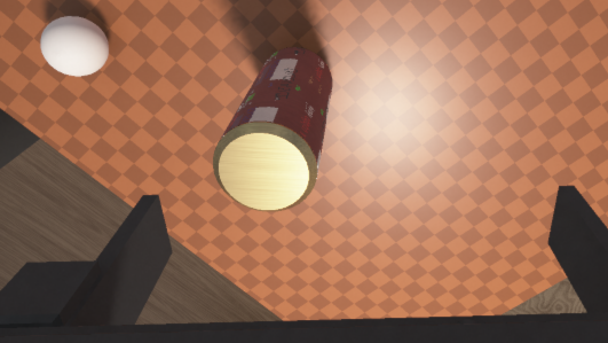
Operator: In gripper-forward terms, how far away is the ball from the tips?
Robot: 0.203 m
Operator: In gripper-forward terms, how far away is the spot at 229,76 from the tips?
Robot: 0.239 m
Operator: In gripper-forward terms, how far away is the can from the tips?
Robot: 0.104 m
Operator: In gripper-forward terms, how far away is the spot at 445,171 from the tips?
Robot: 0.237 m
Operator: need to line the fingers up with the ball, which way, left or right?
Robot: left
